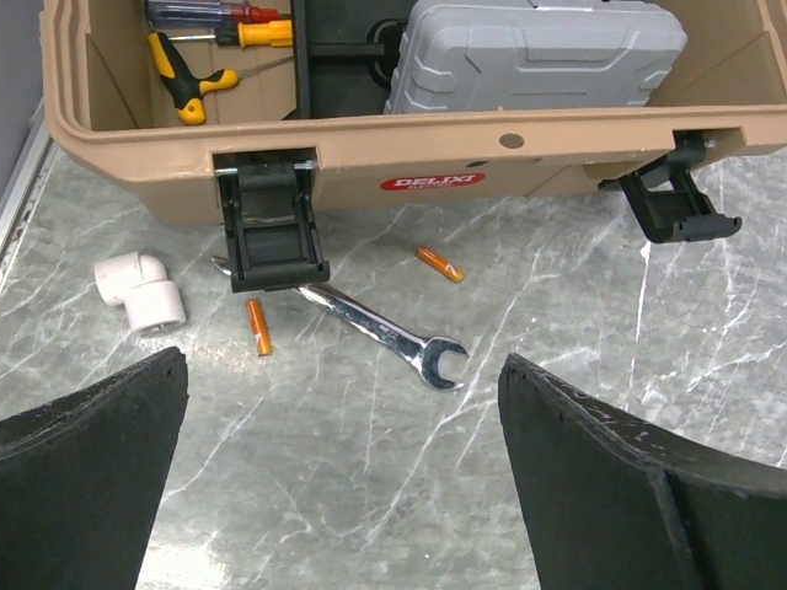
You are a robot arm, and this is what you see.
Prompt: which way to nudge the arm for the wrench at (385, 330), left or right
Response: right

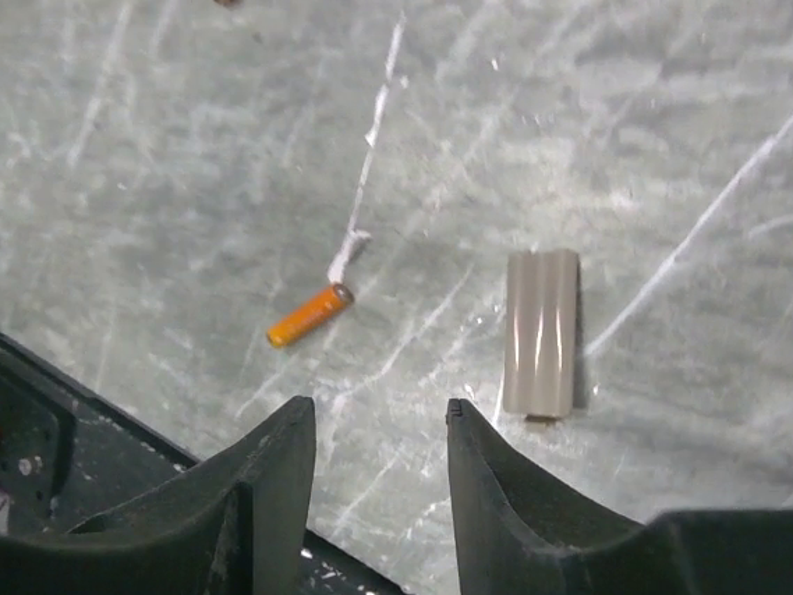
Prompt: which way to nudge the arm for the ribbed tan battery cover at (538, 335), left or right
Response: right

